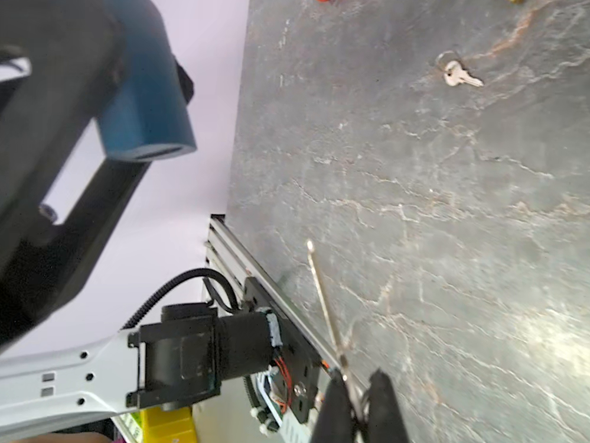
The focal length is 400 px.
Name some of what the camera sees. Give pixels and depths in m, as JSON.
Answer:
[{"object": "thin silver key", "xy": [326, 309], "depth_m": 0.389}]

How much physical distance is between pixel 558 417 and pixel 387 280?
14.2cm

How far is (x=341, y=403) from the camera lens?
84 millimetres

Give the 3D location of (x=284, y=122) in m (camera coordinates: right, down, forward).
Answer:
(-0.010, -0.116, 0.490)

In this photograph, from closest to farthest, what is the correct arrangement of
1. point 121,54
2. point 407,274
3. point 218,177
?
point 121,54 → point 407,274 → point 218,177

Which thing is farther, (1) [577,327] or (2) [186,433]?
(2) [186,433]

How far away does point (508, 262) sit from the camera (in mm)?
216

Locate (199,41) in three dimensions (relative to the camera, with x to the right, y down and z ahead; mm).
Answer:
(-148, -273, 641)

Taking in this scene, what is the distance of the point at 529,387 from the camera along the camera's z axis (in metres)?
0.208

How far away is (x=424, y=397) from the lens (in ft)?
0.919

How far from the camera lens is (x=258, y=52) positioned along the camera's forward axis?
1.872ft

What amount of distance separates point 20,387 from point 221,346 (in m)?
0.160

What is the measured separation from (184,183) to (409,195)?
0.511m

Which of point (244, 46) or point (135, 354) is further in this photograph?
point (244, 46)

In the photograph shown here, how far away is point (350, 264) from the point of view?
36.1 cm

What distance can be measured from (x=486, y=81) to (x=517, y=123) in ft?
0.115

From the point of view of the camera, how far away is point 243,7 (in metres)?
0.657

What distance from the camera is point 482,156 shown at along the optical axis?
0.750ft
